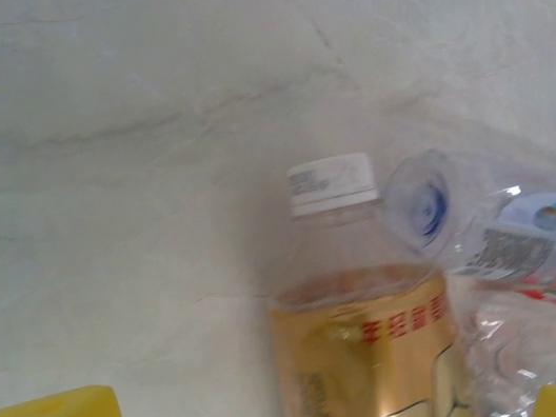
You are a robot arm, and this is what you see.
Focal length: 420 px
> What about the gold-and-red bottle at <372, 385>, within 1 centimetre of the jaw tips? Yes or no?
No
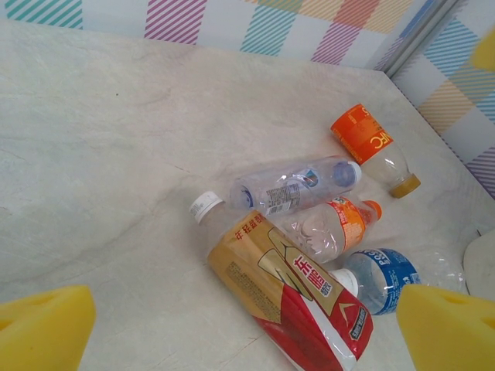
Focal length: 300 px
> What about the orange-capped bottle at <332, 228>, within 40 centimetres of the jaw tips? Yes or no?
Yes
